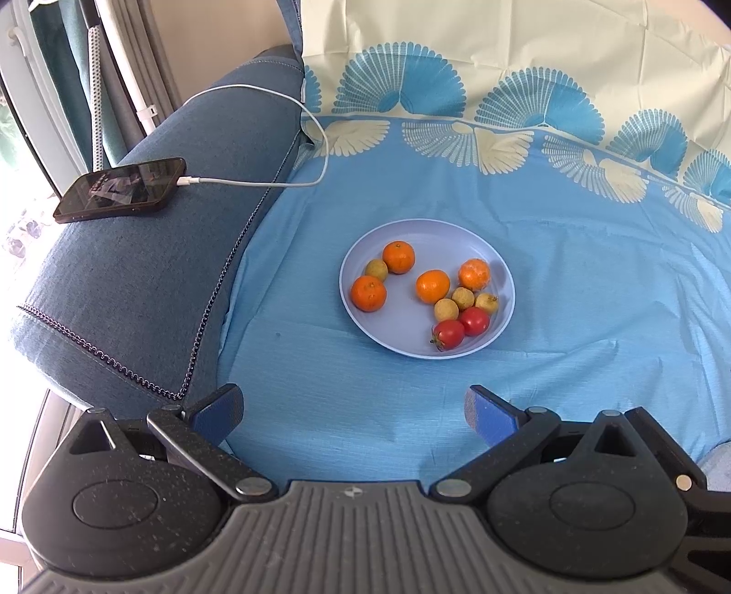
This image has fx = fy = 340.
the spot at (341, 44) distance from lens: 0.488 meters
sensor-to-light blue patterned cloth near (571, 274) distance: 0.381 meters
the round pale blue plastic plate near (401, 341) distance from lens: 0.341 meters
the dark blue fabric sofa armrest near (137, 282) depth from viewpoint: 0.247 meters
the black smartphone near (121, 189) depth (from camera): 0.267 meters
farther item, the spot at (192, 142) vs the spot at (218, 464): the spot at (192, 142)
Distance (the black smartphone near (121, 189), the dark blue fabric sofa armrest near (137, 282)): 0.110 meters
